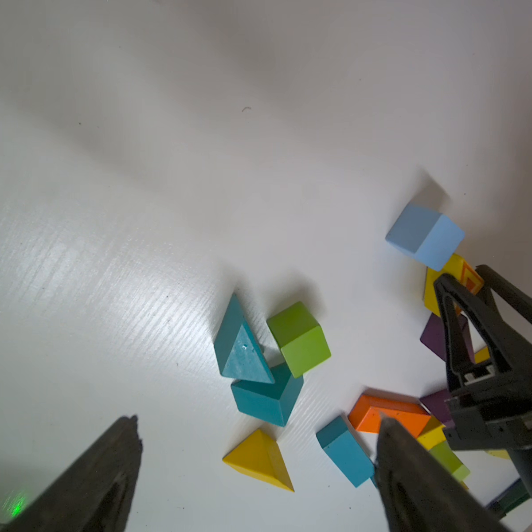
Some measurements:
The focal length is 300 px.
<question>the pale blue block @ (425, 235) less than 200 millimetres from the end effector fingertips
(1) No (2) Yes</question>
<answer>2</answer>
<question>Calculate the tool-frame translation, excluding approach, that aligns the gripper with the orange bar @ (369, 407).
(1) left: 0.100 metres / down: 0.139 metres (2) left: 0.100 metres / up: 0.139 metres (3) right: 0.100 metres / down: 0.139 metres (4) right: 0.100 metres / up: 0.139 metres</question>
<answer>3</answer>
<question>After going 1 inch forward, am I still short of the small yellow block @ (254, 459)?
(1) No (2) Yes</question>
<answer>2</answer>
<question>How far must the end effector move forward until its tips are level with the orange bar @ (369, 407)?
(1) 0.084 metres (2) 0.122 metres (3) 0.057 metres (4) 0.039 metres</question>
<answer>2</answer>
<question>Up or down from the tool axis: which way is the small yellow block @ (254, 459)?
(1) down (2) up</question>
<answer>1</answer>
